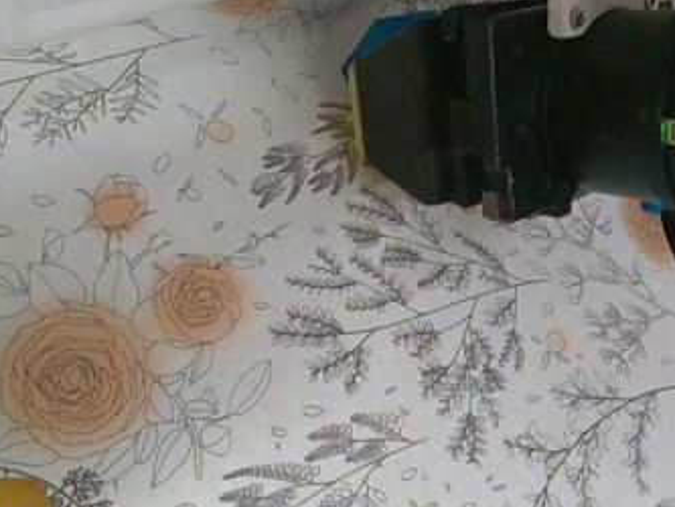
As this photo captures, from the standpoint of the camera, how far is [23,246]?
0.23m

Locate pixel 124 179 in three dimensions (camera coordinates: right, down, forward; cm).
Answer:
(-6.7, -2.4, 25.5)

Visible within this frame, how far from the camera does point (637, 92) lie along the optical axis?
20.2cm

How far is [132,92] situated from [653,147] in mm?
169

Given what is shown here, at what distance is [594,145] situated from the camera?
218 mm

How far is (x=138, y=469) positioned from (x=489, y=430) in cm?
11.7

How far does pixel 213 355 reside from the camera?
0.24 metres

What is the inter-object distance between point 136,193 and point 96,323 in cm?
4.5

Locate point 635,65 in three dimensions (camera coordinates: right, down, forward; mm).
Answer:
(80, -50, 204)

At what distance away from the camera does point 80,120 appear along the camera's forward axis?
0.26m

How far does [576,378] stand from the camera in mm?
298

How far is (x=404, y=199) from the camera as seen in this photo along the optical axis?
0.986ft

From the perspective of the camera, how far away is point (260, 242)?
0.873 feet

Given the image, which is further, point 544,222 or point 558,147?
point 544,222

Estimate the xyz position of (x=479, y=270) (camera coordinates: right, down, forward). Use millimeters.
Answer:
(55, 6, 301)

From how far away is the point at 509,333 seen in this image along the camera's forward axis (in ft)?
0.96

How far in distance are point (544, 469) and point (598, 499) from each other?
0.081 ft

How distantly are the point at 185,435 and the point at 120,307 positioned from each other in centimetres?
4.2

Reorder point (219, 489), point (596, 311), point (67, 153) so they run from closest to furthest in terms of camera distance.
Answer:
point (219, 489)
point (67, 153)
point (596, 311)

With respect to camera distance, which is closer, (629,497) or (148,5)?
(148,5)

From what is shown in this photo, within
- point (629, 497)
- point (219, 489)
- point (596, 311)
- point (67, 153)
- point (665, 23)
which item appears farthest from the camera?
point (596, 311)

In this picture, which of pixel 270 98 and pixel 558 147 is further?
pixel 270 98
